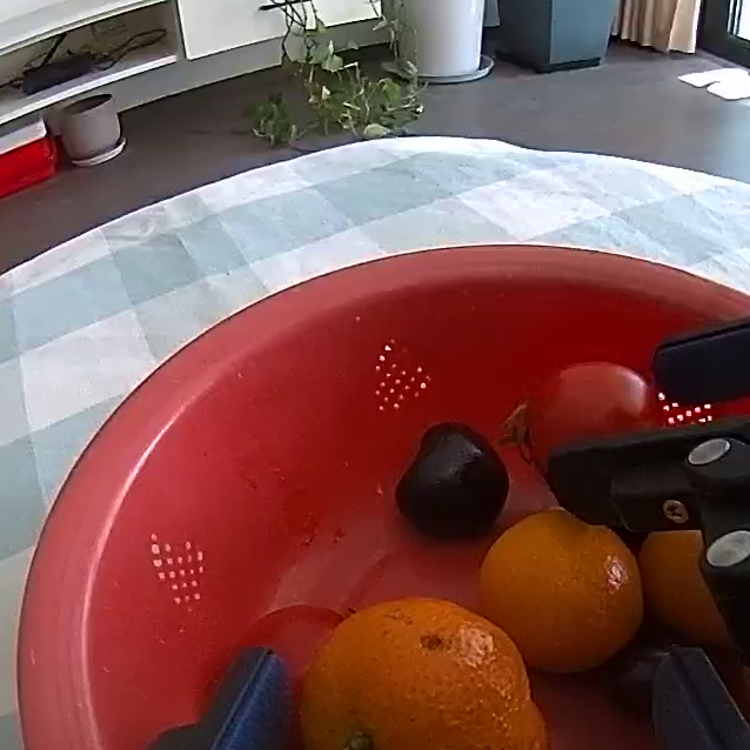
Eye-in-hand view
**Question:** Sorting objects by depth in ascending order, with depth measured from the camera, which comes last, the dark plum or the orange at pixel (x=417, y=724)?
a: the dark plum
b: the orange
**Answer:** a: the dark plum

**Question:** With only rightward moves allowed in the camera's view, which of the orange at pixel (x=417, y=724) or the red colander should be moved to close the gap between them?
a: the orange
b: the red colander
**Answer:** b: the red colander

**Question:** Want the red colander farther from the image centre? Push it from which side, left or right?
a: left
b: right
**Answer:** b: right

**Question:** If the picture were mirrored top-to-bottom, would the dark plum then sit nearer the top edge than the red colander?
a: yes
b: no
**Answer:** b: no

